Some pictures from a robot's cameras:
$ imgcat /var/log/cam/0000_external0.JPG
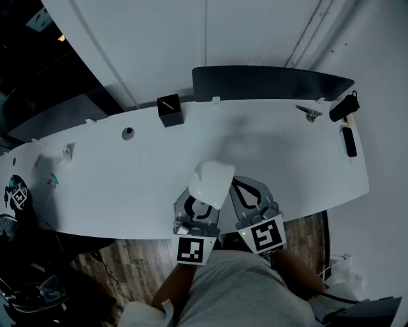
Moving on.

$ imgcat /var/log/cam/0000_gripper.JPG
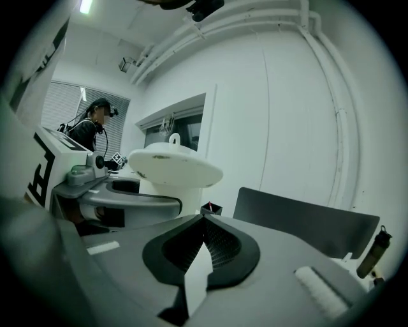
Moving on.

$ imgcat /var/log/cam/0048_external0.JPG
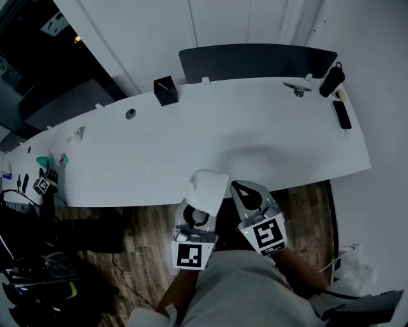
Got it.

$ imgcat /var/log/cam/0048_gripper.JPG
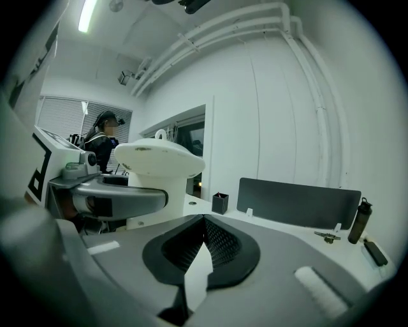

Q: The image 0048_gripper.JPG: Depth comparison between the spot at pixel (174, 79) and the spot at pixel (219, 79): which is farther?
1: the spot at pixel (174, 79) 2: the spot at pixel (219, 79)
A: 1
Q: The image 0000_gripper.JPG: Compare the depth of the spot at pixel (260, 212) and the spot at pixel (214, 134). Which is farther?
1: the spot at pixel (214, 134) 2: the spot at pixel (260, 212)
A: 1
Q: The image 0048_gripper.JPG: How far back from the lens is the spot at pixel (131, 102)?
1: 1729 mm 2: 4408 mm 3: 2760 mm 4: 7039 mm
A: 1
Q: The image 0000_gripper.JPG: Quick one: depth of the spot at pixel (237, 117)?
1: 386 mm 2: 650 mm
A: 2
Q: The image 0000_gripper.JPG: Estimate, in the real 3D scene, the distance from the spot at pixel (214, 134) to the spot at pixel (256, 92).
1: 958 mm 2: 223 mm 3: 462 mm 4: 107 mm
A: 3
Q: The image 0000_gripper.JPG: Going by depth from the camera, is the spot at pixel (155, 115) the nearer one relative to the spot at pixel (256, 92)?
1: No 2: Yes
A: 1
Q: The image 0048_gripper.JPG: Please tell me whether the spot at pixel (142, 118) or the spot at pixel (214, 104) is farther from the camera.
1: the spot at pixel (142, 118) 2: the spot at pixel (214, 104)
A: 1
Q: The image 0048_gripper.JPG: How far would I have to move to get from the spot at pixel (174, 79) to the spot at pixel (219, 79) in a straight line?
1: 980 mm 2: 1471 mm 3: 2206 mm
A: 1
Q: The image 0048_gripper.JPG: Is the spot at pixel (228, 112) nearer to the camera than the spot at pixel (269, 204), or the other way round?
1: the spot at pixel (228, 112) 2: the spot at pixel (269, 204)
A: 2
